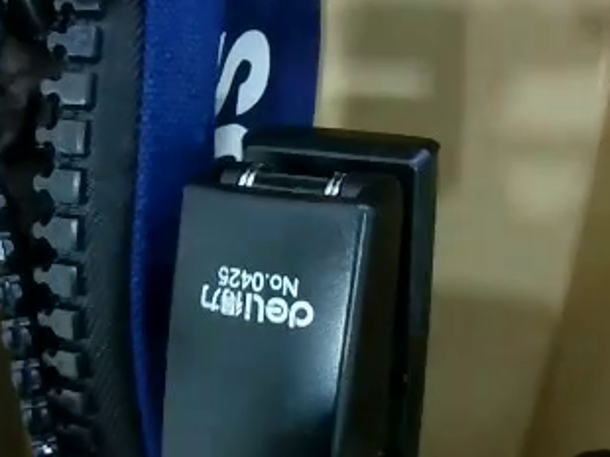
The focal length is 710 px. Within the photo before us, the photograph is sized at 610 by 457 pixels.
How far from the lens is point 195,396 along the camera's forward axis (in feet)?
0.305

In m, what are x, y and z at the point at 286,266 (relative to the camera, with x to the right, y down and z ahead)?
(-0.002, 0.005, 0.088)

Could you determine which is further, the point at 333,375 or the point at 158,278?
the point at 158,278

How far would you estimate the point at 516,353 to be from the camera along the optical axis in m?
0.216

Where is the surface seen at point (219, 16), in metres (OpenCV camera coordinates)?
(-0.016, -0.039, 0.129)

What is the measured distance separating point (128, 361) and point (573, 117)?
14.0 centimetres

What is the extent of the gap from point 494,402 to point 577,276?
0.166 feet

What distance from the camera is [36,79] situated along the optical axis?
12.1cm

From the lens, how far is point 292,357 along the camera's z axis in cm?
8.9

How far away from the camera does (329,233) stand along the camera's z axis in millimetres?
87

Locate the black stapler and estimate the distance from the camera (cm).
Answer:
[280,367], 8.9 cm

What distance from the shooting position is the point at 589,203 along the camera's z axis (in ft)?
0.645

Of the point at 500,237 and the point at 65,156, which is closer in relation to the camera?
the point at 65,156

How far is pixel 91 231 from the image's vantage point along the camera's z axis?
0.376 ft

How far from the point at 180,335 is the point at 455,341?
142mm

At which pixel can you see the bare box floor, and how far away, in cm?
(500, 91), 19.3 cm

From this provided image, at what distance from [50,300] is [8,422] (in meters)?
0.126

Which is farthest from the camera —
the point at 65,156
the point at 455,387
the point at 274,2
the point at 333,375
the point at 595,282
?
the point at 455,387

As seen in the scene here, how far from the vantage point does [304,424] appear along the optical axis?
8.9 cm
